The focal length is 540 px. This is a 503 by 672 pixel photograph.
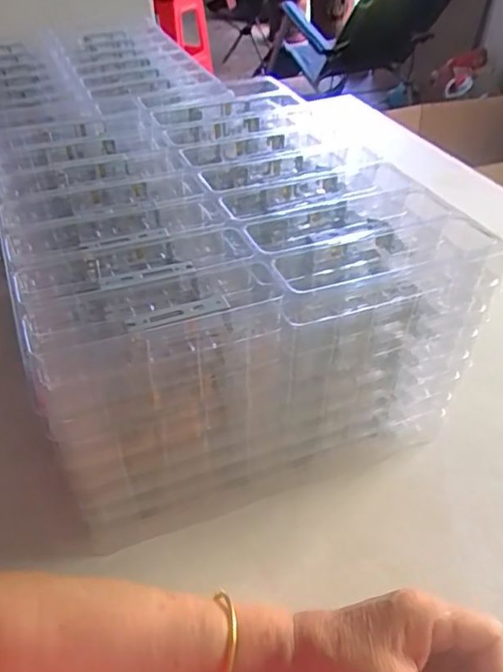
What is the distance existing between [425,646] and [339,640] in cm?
5.0

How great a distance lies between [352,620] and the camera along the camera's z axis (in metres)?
0.31

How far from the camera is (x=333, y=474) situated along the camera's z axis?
48.9 centimetres

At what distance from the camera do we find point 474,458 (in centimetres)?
50.6

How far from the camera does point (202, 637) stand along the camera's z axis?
31.5 centimetres

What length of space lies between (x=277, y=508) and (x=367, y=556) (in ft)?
0.28

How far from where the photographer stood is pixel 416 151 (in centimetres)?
104.4

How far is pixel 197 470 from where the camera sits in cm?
42.0

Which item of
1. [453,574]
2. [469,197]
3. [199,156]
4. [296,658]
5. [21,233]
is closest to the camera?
[296,658]

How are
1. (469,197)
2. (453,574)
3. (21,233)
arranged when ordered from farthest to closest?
(469,197), (21,233), (453,574)

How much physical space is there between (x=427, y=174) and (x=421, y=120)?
1.59 meters

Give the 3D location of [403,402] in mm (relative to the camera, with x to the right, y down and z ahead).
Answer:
(138, 63, 491)

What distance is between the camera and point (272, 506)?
0.47 meters

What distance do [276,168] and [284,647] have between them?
0.43m

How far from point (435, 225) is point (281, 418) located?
19.6 centimetres

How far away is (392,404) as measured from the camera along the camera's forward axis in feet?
1.62

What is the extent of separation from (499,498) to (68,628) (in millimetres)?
377

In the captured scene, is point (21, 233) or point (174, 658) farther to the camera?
point (21, 233)

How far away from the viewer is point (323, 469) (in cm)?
49.2

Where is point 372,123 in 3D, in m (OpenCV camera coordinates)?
(0.231, -0.400, 1.122)

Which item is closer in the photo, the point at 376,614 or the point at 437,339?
the point at 376,614

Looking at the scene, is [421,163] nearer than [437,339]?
No

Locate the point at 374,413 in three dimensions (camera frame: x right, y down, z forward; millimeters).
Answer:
(111, 72, 485)
